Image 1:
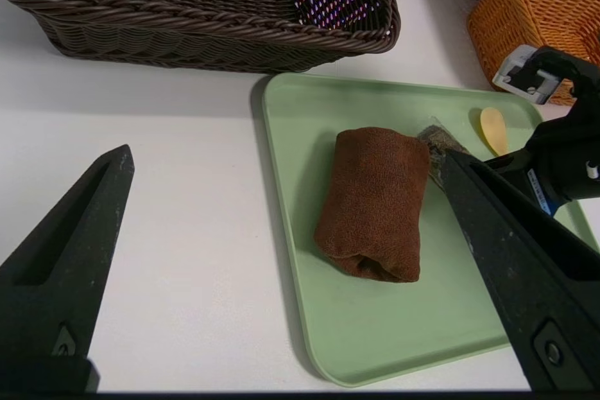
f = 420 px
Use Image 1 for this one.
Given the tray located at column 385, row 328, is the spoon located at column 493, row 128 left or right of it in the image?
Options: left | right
right
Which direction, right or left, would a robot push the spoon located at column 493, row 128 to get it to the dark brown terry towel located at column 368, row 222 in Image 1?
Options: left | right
left
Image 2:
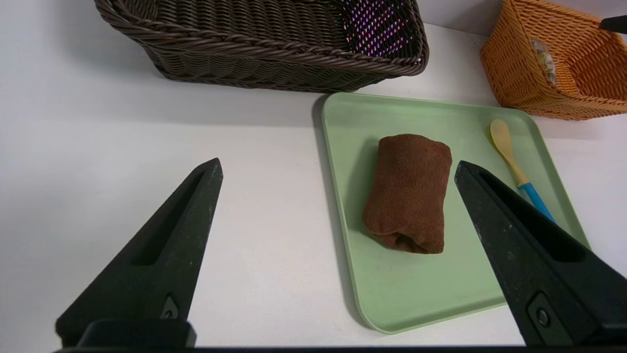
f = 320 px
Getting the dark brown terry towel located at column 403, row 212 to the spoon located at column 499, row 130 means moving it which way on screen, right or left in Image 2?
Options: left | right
right
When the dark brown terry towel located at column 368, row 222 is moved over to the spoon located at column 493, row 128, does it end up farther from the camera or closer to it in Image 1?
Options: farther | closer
farther
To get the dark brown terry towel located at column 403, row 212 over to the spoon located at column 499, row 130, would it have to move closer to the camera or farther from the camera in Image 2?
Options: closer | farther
farther
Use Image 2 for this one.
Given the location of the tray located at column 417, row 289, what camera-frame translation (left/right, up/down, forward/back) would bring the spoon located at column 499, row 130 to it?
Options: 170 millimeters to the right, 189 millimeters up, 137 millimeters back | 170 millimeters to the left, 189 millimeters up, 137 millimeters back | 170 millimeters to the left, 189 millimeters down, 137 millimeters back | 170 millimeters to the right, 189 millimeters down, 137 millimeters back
170 millimeters to the left, 189 millimeters down, 137 millimeters back
